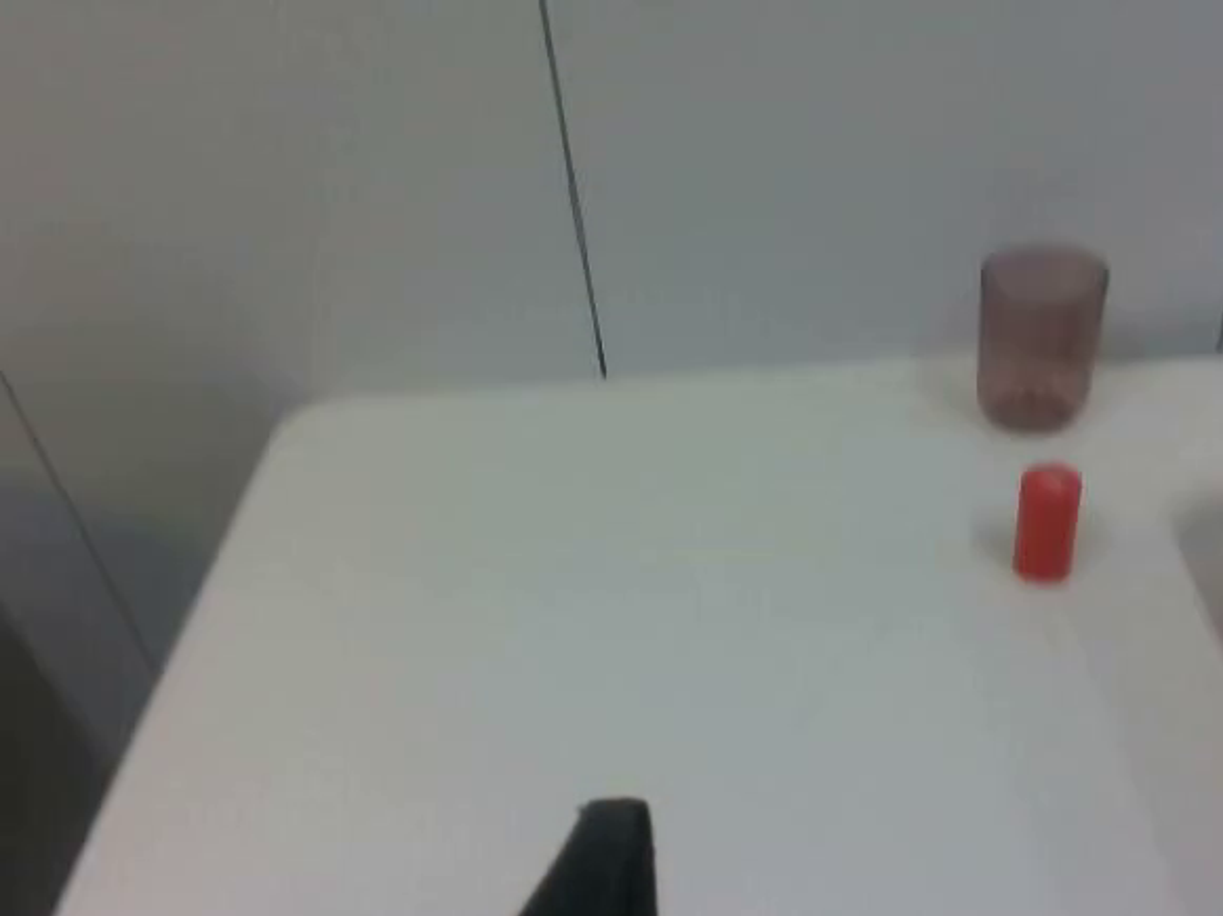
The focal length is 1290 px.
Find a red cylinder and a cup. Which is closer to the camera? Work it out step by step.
Red cylinder: pixel (1047, 523), depth ≈ 65.0 cm
Cup: pixel (1043, 337), depth ≈ 73.9 cm
Depths: 65.0 < 73.9
Closer: red cylinder
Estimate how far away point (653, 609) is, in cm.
68.2
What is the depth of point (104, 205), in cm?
79.2
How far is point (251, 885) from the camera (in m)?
0.558
